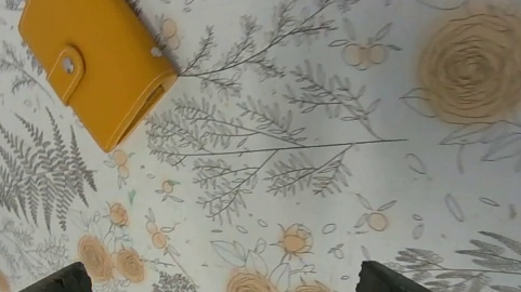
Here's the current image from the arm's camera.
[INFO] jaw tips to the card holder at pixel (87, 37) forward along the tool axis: 16.6 cm
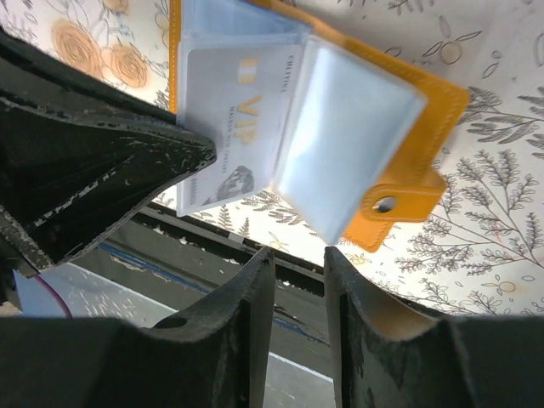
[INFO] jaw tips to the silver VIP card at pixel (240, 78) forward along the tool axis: 5.8 cm
